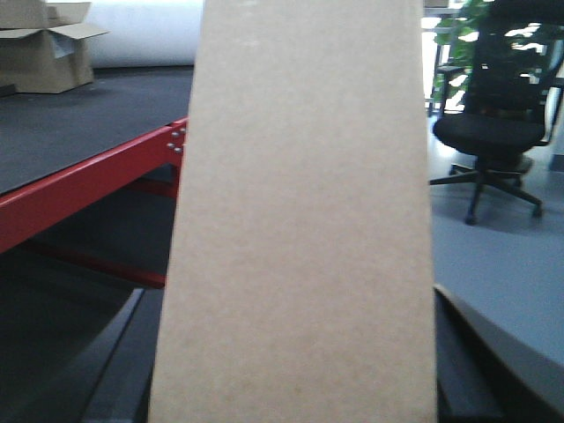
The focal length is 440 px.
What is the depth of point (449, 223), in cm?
213.7
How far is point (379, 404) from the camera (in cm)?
7.5
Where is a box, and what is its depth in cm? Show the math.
Location: (300, 203)
Edges: (176, 211), (430, 211)
Span in the image = 430 − 176 = 254 px
Real span ≈ 4.8 cm
Depth = focal length × real span / span in the image = 440 × 4.8 / 254 = 8.3 cm
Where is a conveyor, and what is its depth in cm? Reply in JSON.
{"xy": [80, 132], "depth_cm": 127.1}
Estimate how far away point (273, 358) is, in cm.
7.8
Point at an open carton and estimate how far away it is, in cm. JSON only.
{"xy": [44, 53], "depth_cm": 165.5}
